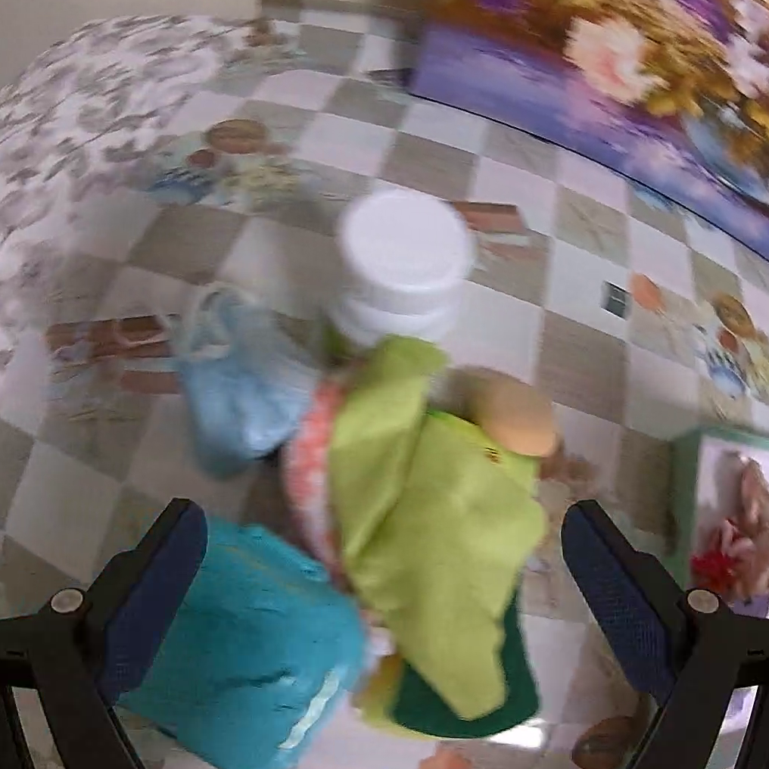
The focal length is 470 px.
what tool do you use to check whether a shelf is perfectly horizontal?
a spirit level
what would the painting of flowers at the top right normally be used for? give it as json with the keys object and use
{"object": "flower painting", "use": "decorating a wall or room"}
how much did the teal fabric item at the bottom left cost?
the photo doesn't show a price for it, so i can't tell.
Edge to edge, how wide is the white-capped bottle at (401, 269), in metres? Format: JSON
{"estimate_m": 0.046}
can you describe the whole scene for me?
a two-fingered gripper is looking down at a table with a checkered, patterned covering. in the middle there's a loose pile of green and blue fabric items next to a white lidded container. a colorful flower picture sits at the top right, and a small box with something pinkish in it is at the right edge.
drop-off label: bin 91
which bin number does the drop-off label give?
it gives bin 91.
